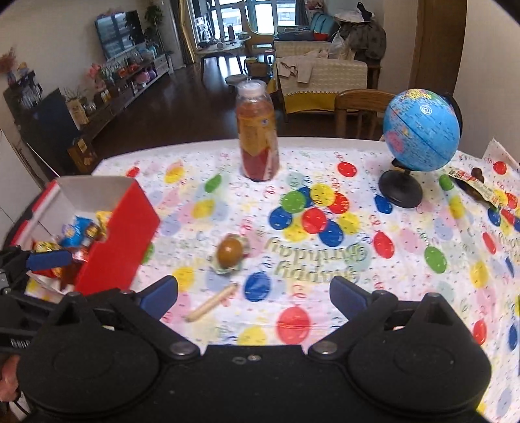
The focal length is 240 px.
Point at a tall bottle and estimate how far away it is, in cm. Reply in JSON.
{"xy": [255, 110], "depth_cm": 35.9}
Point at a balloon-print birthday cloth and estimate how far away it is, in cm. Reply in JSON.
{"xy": [315, 224], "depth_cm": 39.0}
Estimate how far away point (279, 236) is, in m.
0.383
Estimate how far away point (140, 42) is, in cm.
295.6
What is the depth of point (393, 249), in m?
0.340
